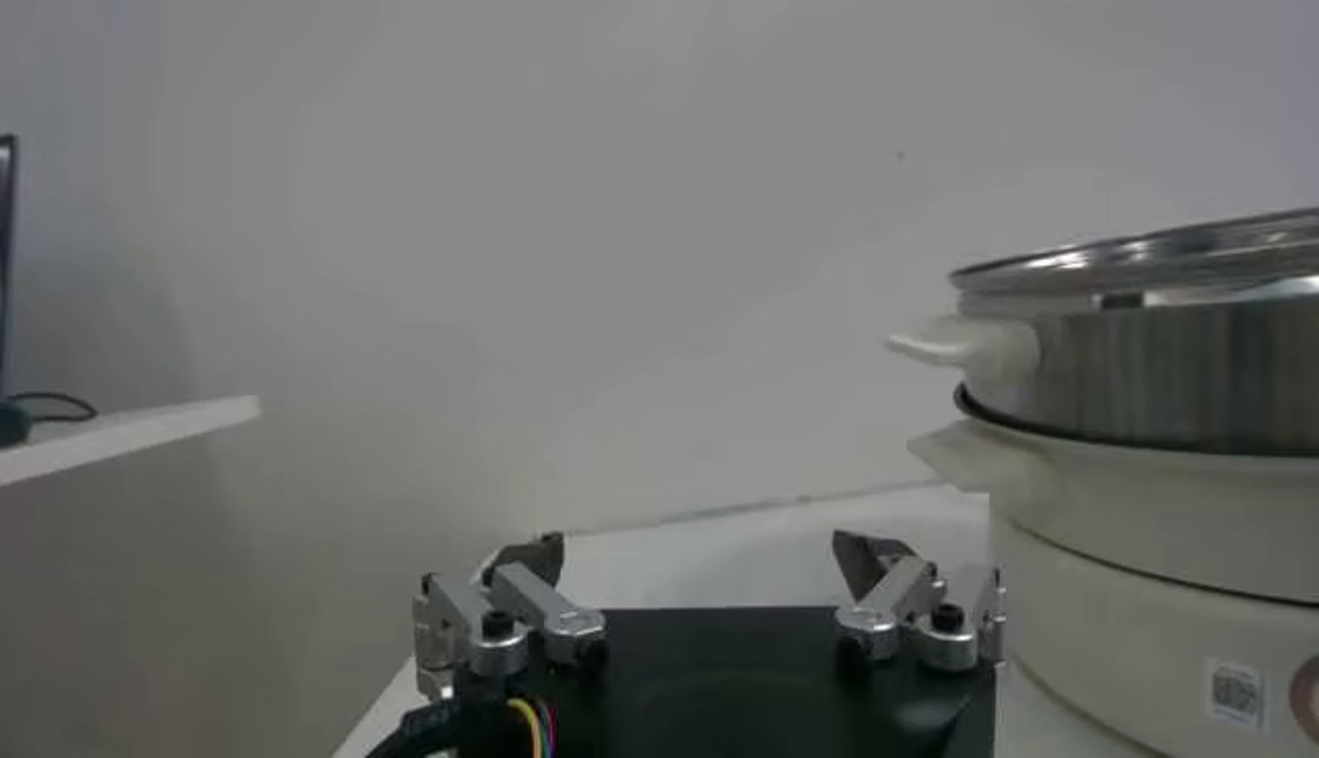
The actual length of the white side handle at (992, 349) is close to 75 millimeters.
